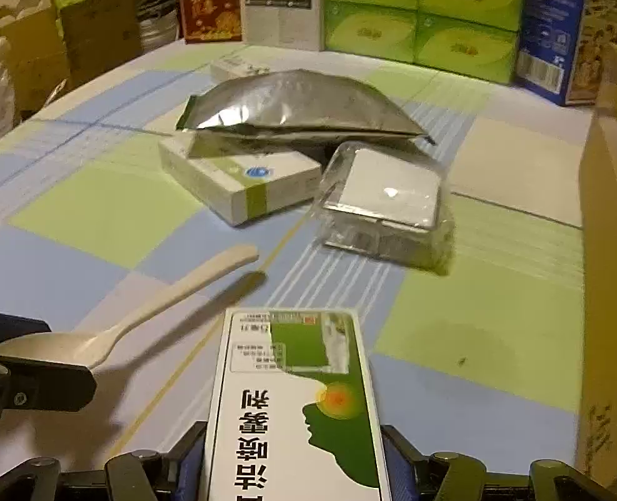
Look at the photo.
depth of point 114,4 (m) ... 1.131
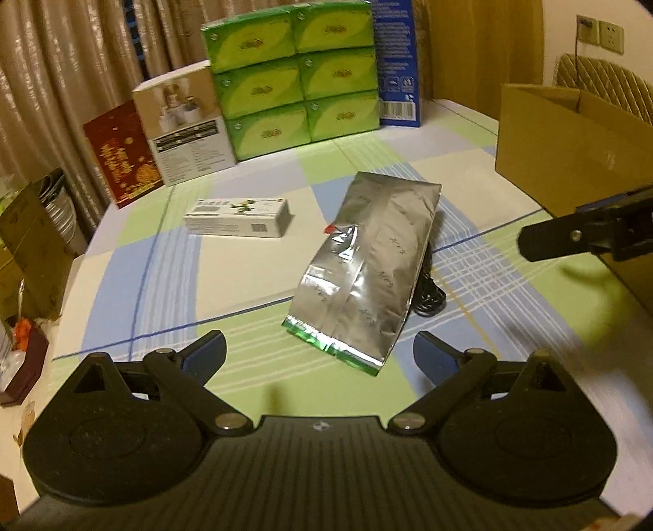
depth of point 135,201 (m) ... 0.435
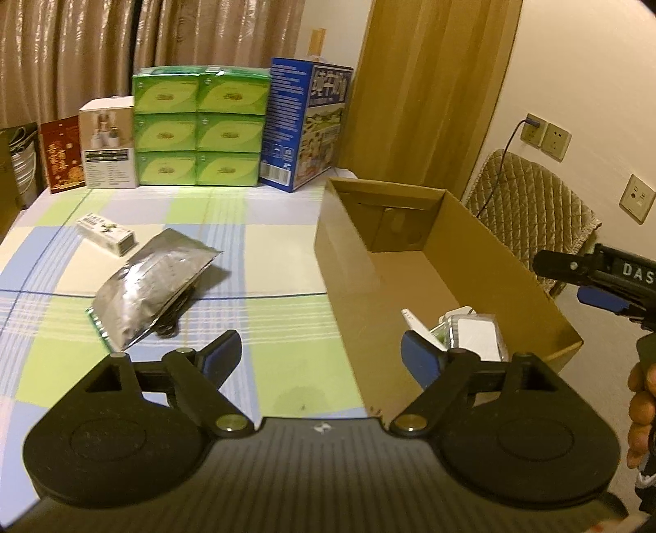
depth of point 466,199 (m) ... 1.020
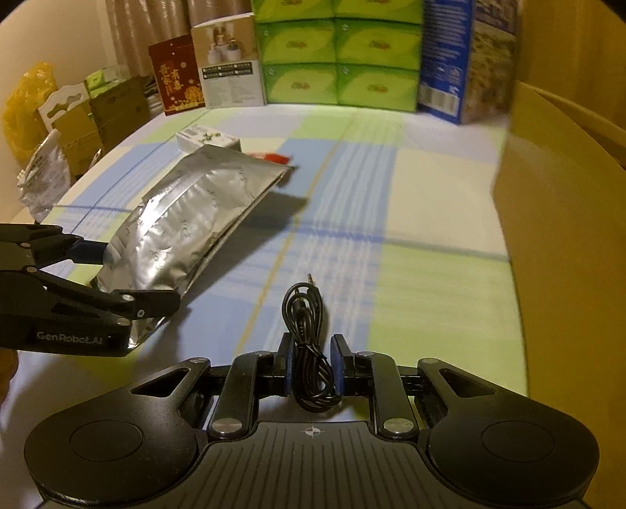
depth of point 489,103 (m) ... 0.383
